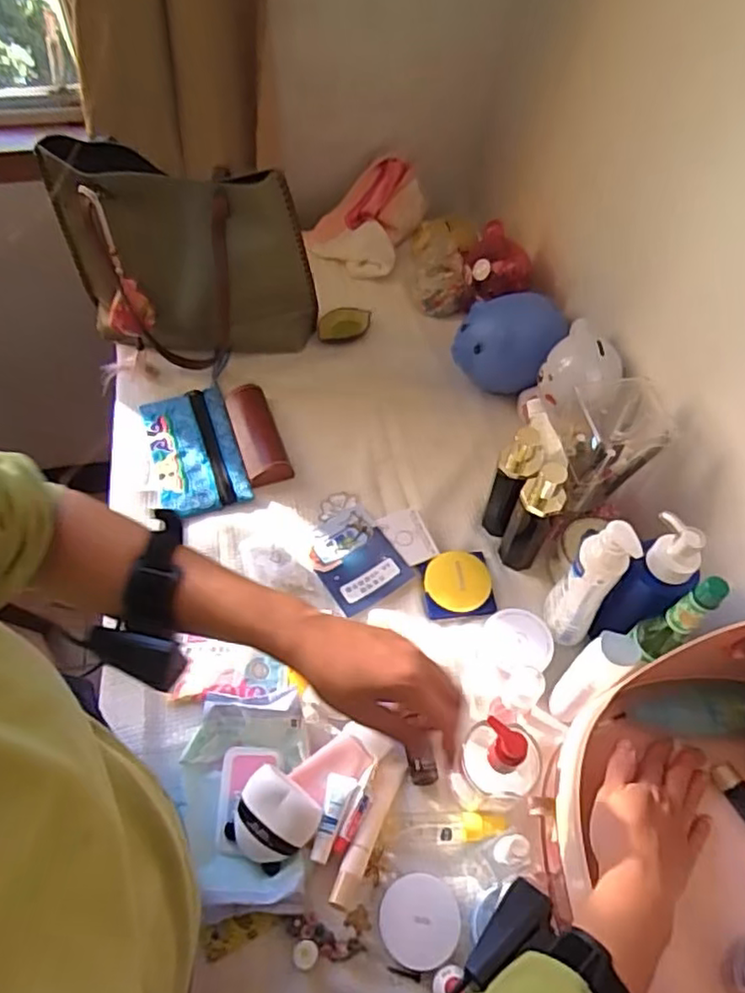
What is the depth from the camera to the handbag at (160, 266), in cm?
88.8
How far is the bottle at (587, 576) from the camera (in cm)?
66.6
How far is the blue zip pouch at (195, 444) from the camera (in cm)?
88.1
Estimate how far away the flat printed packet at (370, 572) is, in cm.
78.9
